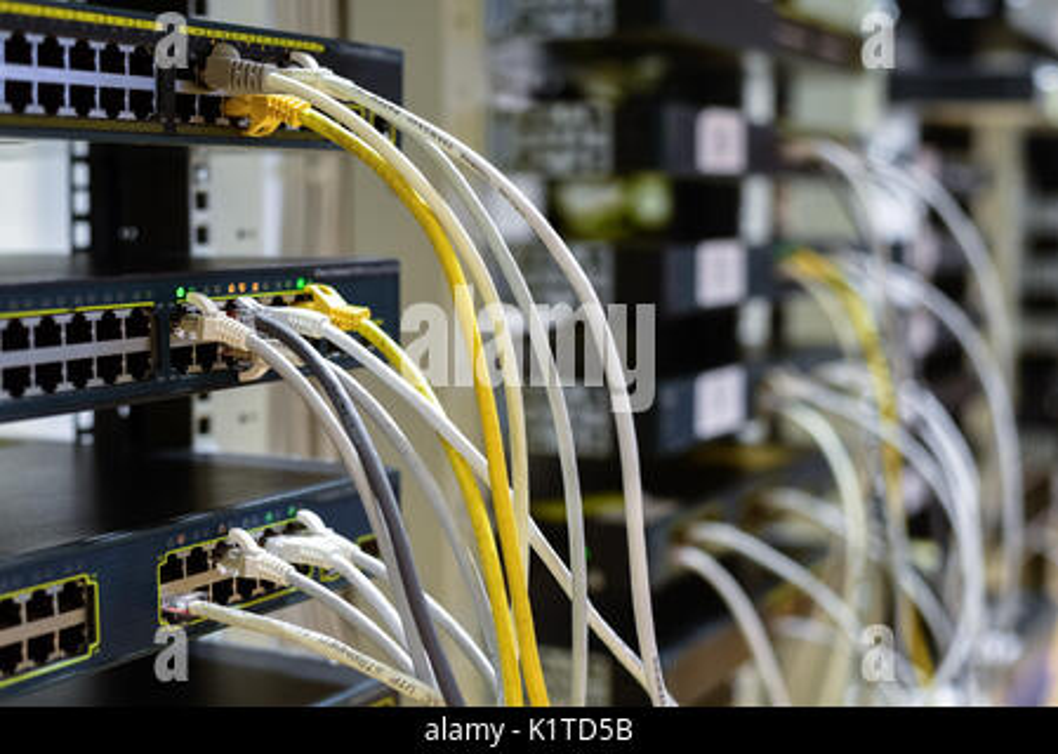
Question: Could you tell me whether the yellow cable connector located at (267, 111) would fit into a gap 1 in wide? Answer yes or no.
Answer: yes

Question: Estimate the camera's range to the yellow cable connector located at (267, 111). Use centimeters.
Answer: The depth is 76.6 cm.

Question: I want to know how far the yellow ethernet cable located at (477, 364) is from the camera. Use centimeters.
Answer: It's about 75.4 cm away.

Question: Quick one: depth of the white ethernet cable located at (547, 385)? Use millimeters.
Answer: It's roughly 747 mm from the lens.

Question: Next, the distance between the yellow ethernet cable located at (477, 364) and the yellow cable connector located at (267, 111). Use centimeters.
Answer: About 11.2 cm, straight-line.

